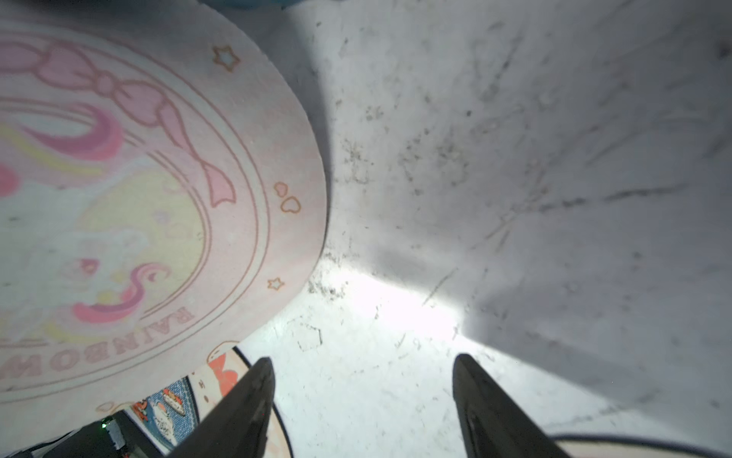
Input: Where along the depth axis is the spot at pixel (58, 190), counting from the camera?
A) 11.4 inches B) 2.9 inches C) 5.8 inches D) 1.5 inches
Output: B
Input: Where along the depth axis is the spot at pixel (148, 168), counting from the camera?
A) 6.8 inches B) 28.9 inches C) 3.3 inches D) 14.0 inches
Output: C
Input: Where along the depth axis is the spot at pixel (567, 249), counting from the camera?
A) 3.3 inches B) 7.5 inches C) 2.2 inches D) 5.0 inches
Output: A
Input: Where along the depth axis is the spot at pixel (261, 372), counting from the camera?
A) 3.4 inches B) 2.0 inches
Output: A
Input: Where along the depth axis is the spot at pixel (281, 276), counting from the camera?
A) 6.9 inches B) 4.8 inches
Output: B
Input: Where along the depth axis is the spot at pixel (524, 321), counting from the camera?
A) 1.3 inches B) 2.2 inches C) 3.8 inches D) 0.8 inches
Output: C
